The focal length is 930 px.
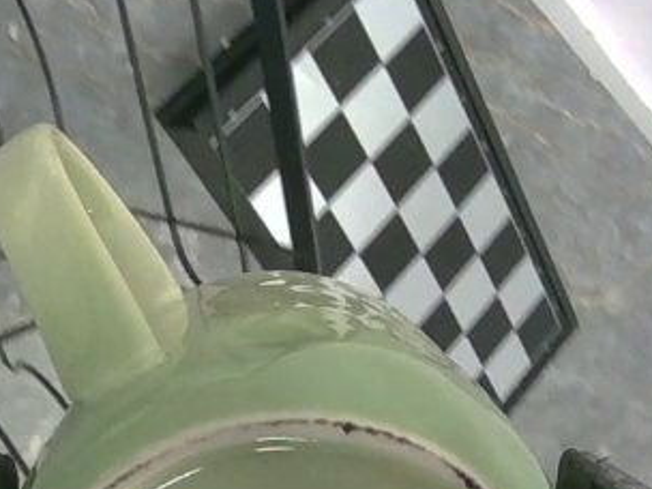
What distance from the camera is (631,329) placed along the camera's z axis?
78.0 centimetres

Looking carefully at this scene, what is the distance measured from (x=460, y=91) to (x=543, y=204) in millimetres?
163

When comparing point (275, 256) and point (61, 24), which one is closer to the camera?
point (61, 24)

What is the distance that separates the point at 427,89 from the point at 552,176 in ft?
0.603

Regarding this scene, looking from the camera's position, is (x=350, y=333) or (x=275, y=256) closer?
(x=350, y=333)

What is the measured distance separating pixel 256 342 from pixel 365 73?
1.267ft

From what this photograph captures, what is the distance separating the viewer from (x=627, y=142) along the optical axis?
2.363ft

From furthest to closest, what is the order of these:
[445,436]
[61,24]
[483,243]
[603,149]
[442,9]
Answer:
[603,149], [483,243], [442,9], [61,24], [445,436]

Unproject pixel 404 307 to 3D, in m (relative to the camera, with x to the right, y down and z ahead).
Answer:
(0.045, 0.038, 0.545)

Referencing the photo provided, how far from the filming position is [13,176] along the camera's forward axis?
0.439 feet

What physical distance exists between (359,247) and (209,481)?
16.15 inches

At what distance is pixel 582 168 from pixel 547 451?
0.226 meters

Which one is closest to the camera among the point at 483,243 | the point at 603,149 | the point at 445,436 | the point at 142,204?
the point at 445,436

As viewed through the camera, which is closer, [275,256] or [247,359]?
[247,359]

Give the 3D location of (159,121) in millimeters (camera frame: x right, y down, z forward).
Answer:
(-82, -60, 462)

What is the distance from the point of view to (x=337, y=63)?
1.576 ft

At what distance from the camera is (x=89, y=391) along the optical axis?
0.122m

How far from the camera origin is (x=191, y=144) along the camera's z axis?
456 millimetres

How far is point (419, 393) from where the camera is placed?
114 millimetres

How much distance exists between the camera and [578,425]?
0.759m

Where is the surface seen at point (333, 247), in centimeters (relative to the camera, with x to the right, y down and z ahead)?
(0.4, 0.3, 50.0)

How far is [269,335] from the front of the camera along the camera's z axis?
0.123 metres

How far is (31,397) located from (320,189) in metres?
0.180
